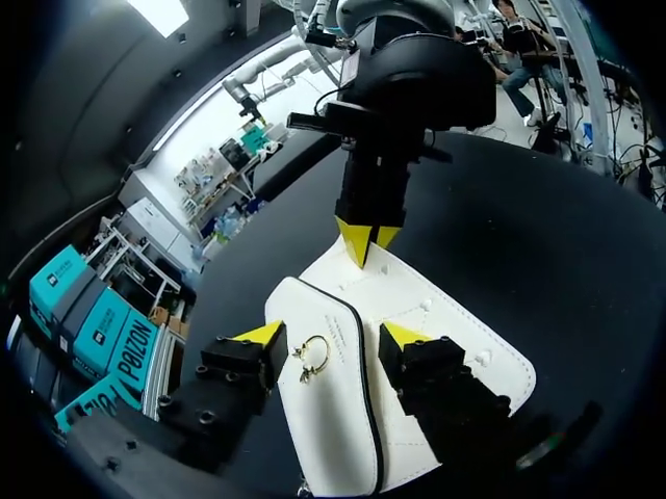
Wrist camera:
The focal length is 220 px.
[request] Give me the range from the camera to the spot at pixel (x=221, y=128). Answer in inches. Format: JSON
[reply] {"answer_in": 143.8}
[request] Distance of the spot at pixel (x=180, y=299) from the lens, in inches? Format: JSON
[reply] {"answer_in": 113.7}
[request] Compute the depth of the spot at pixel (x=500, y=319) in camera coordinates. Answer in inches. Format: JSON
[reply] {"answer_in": 4.8}
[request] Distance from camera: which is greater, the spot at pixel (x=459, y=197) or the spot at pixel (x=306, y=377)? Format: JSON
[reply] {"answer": "spot at pixel (x=459, y=197)"}
